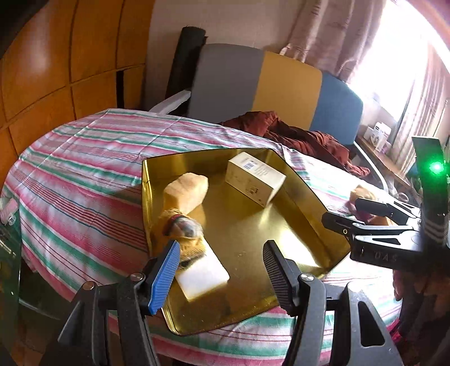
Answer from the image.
Is the white box at <250, 176> too wide to fit between gripper fingers opened all the way to 2.8 centimeters? Reply YES or NO. YES
Relative to the white box at <250, 176>, where is the gold tray at <236, 225> along the camera's left/right, up/down and forward/back axes? I need it in centimetres. A rough figure will do. left: 3 centimeters; down: 8 centimeters; back: 2 centimeters
